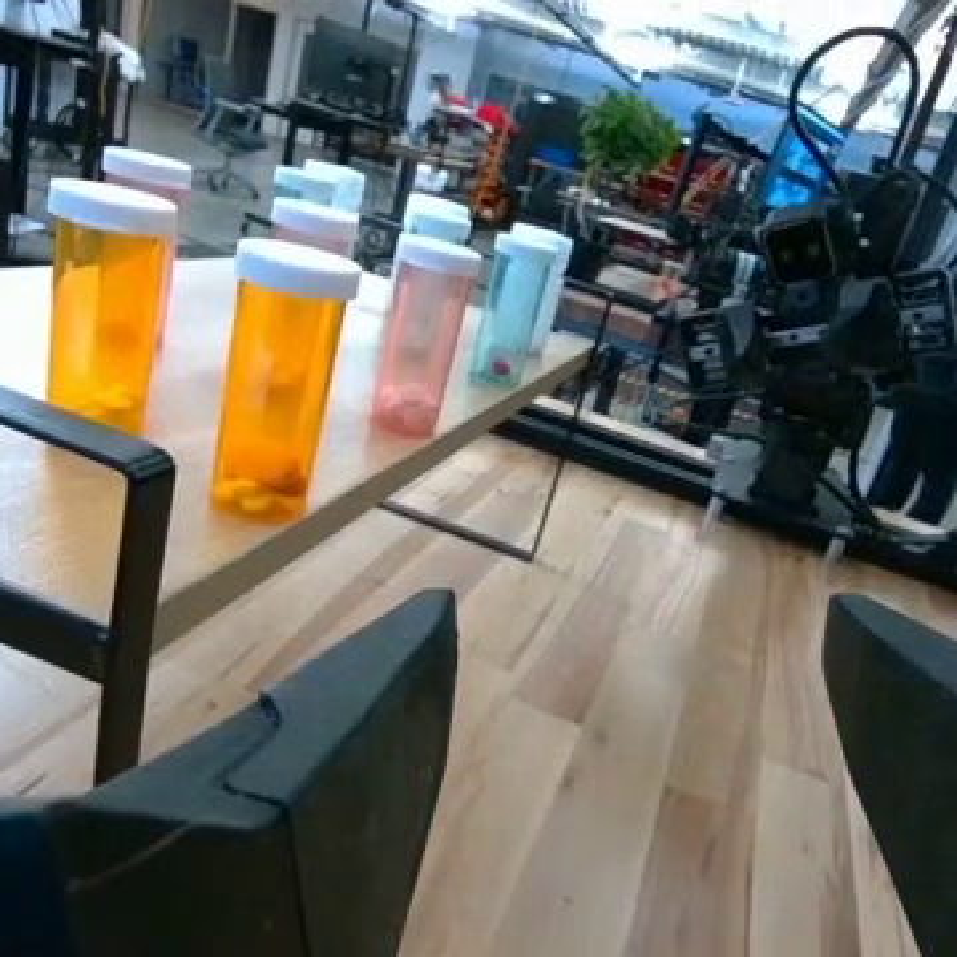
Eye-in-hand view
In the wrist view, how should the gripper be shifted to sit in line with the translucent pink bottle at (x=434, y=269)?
left: 0.054 m, up: 0.028 m
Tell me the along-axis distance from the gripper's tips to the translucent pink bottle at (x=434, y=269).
0.168 m
